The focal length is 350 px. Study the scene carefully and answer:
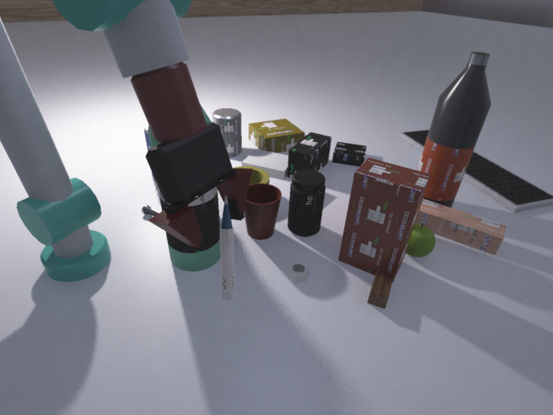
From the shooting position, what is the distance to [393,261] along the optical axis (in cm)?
55.6

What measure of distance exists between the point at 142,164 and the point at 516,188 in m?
0.903

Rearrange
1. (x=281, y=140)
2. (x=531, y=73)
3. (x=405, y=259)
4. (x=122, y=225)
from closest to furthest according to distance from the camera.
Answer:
1. (x=405, y=259)
2. (x=122, y=225)
3. (x=281, y=140)
4. (x=531, y=73)

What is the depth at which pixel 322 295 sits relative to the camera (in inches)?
21.63

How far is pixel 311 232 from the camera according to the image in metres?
0.659

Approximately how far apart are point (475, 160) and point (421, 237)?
0.475 meters

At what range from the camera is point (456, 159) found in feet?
2.190

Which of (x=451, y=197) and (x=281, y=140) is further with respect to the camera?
(x=281, y=140)

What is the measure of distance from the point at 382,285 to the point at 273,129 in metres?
0.586

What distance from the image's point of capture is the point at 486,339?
49.3cm

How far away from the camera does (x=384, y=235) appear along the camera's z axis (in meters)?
0.543

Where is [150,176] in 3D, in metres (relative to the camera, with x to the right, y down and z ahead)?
(-0.299, -0.074, 0.838)

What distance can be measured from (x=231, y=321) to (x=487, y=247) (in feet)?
1.579

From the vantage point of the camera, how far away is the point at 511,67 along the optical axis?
2.053 meters

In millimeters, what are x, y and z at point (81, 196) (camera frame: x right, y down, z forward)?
(-289, -16, 522)

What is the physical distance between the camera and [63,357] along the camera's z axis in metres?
0.445

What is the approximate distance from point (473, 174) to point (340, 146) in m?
0.334

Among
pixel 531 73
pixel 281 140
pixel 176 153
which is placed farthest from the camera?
pixel 531 73

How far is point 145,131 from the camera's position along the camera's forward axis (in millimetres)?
758

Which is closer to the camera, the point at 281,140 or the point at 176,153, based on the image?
the point at 176,153

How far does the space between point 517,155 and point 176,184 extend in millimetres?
1068

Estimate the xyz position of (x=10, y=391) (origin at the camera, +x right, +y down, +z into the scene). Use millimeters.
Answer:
(-309, 214, 408)
